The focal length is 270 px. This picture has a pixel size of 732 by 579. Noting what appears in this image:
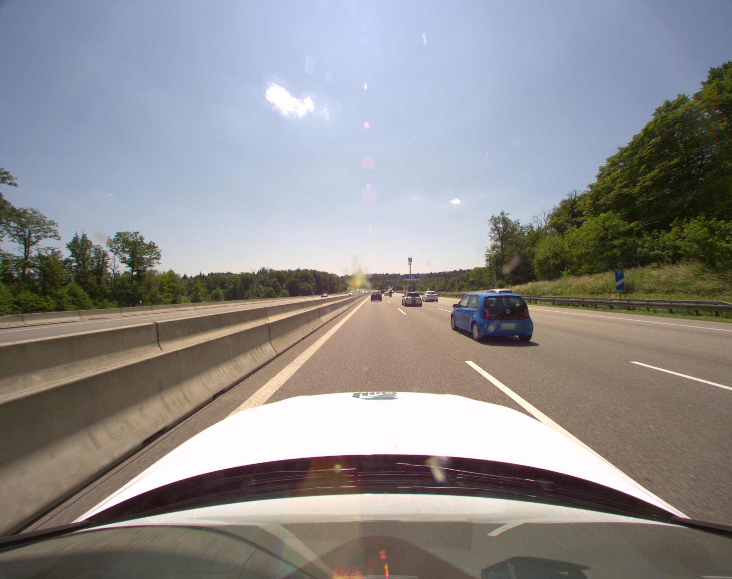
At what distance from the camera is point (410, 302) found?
999 inches

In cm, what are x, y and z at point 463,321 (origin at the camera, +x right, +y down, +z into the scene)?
(322, 116, 958)

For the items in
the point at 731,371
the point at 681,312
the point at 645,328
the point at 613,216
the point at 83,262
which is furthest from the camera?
the point at 83,262

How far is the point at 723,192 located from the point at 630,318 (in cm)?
2071

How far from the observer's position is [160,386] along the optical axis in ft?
10.4

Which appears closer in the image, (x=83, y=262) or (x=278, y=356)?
(x=278, y=356)

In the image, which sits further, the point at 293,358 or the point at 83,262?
the point at 83,262

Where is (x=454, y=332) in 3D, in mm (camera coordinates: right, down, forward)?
(2996, 1589, 9828)

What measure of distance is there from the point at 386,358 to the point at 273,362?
2481 millimetres

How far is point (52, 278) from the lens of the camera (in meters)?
42.2

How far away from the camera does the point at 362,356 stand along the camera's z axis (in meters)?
6.39

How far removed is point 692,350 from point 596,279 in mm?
24662

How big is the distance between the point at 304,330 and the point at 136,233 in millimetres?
73886

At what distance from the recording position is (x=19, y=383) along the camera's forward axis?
12.0ft

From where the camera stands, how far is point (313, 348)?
7393 millimetres

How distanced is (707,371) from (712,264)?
21184 mm

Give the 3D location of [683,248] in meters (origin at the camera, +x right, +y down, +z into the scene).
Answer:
(21.95, -2.74, 19.25)

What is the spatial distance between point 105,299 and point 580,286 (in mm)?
85753

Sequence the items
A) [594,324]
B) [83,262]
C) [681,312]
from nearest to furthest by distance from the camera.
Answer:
[594,324]
[681,312]
[83,262]

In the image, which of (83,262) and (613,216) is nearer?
(613,216)

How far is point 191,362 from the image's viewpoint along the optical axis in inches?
147

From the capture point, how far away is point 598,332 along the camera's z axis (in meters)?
9.80

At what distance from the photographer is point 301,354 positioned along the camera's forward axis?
6.78m
